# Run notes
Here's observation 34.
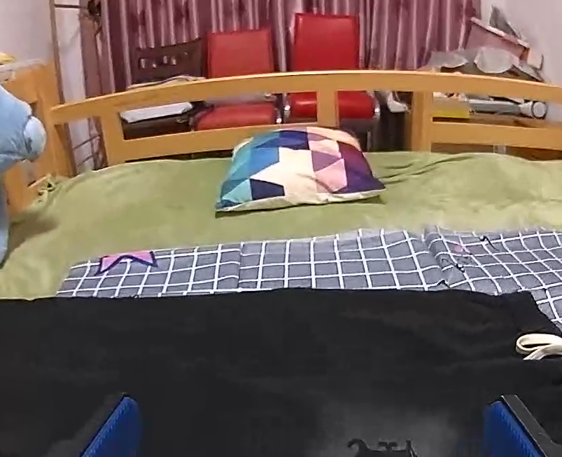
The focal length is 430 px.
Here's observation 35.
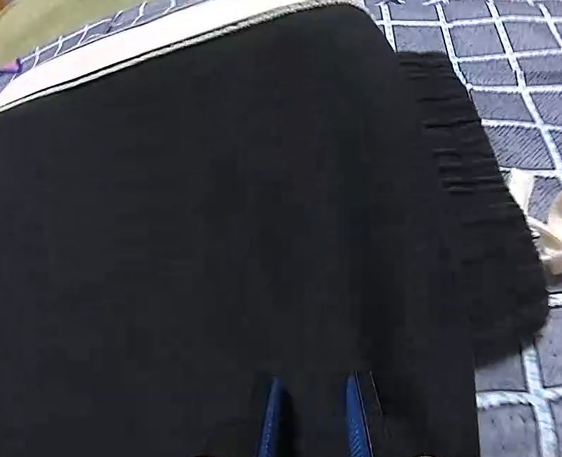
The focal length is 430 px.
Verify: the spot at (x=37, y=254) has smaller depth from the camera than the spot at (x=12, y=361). No.
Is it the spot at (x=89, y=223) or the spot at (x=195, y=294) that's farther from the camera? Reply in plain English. Of the spot at (x=89, y=223) and the spot at (x=195, y=294), the more distant from the viewpoint is the spot at (x=89, y=223).
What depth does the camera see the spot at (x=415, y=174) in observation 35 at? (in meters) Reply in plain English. The distance between the camera and the spot at (x=415, y=174) in observation 35 comes out to 0.139m.
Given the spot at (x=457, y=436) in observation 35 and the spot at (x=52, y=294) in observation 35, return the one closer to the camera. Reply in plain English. Of the spot at (x=457, y=436) in observation 35 and the spot at (x=52, y=294) in observation 35, the shallower in depth is the spot at (x=457, y=436) in observation 35.
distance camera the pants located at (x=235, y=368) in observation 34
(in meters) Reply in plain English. The estimated depth of the pants located at (x=235, y=368) in observation 34 from the camera is 0.480m.
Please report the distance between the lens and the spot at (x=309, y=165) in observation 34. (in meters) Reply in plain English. The distance between the lens and the spot at (x=309, y=165) in observation 34 is 0.946m.
